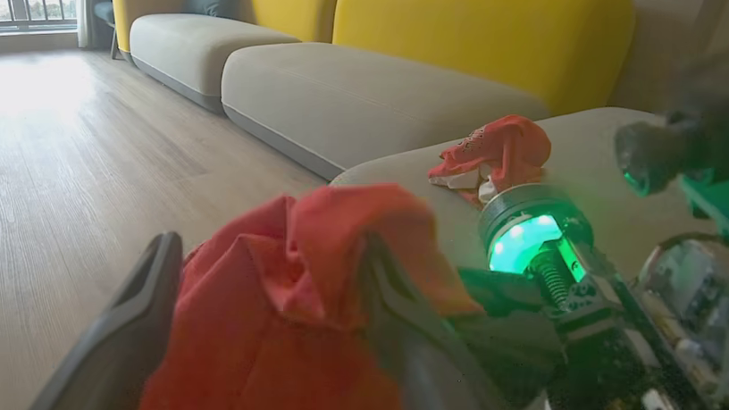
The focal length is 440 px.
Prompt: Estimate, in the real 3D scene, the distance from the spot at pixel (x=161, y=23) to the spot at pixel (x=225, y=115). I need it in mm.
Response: 804

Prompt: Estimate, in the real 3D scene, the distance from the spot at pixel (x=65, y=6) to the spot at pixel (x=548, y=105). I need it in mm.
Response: 3764

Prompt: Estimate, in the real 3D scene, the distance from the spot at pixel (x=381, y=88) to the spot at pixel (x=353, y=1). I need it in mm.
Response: 909

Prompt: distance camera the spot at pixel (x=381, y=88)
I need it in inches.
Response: 50.6

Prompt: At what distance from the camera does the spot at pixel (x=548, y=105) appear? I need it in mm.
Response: 1529

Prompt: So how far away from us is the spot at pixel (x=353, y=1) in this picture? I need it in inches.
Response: 77.6

